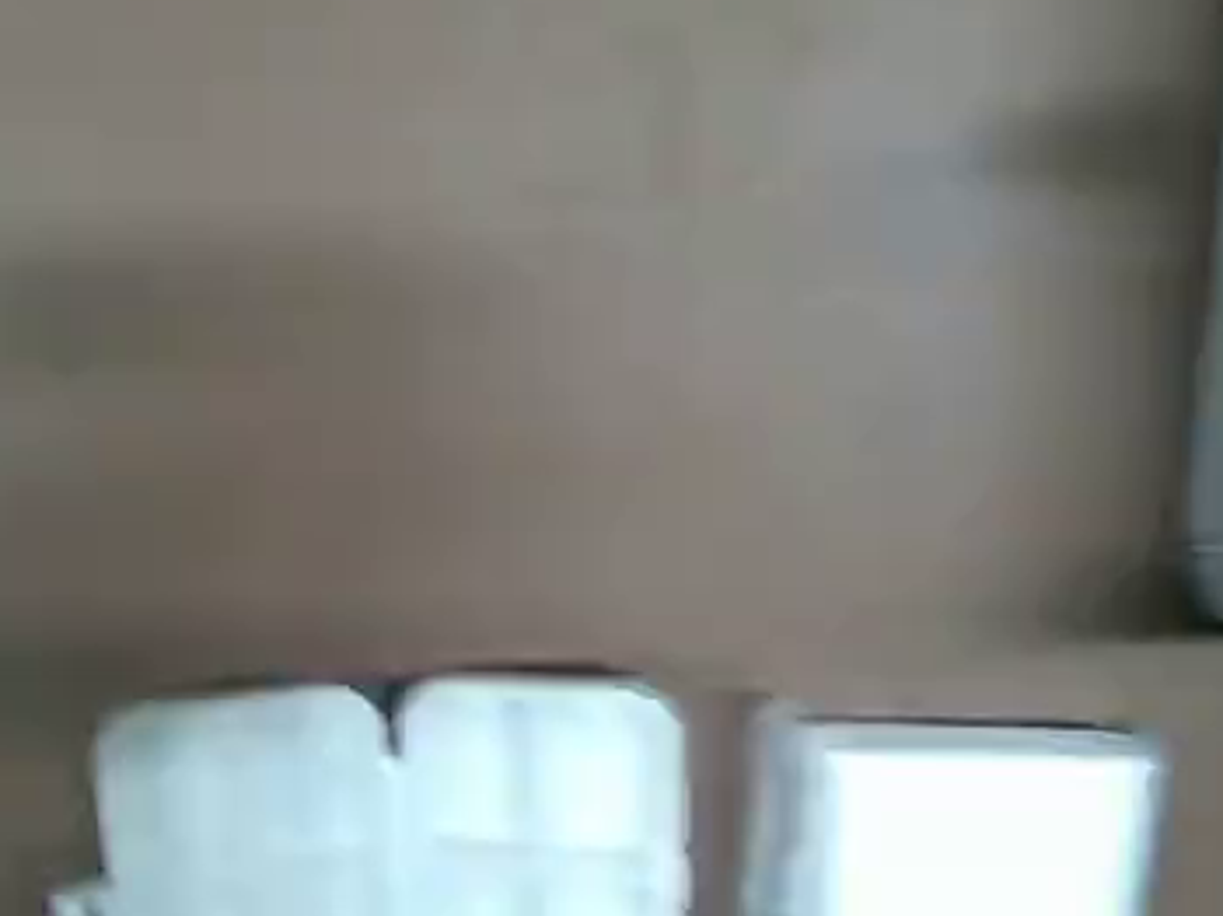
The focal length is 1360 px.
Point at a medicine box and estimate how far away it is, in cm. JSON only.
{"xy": [543, 847], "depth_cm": 37.1}
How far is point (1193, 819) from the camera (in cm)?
39.5
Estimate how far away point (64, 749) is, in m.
0.376
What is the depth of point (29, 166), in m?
0.337
